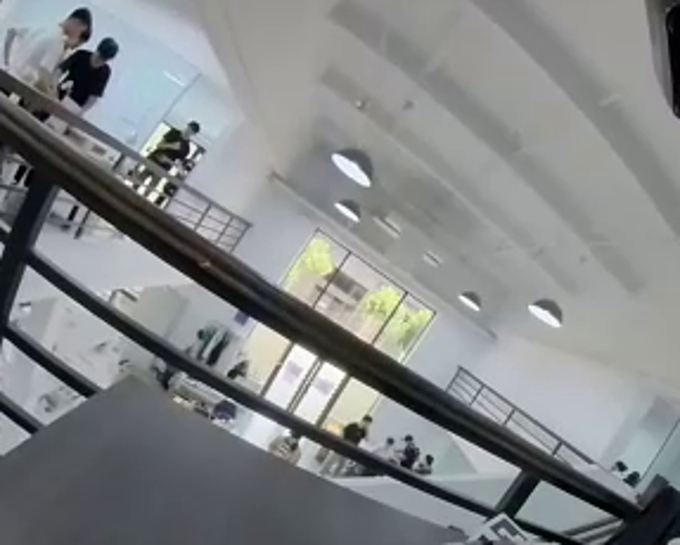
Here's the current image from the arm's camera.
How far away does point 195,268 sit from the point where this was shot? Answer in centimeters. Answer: 72.8 cm
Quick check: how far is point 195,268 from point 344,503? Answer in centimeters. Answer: 51.7 cm
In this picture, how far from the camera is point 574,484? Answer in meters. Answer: 0.674 m
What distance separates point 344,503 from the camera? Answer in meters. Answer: 0.596 m
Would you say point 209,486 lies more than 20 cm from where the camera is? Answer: yep
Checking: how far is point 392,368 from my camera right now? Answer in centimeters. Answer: 72.3 cm
